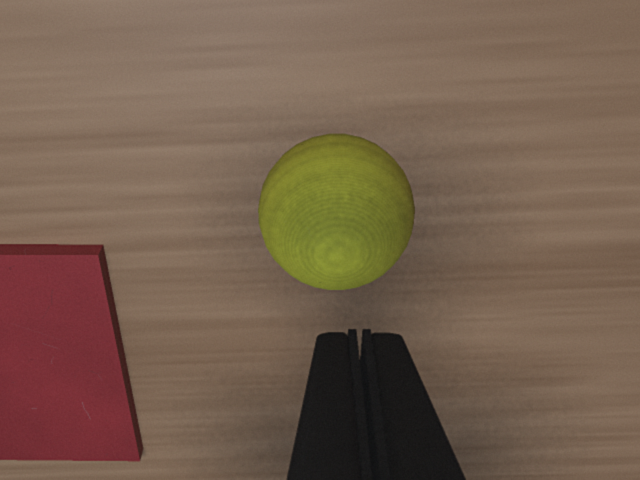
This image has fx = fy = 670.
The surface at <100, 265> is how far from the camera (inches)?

8.4

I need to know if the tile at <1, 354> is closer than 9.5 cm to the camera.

No.

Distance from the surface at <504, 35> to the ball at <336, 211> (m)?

0.068

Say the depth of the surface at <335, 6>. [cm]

17.6

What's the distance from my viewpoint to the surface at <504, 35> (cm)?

18.1

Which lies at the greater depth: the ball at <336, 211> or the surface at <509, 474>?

surface at <509, 474>

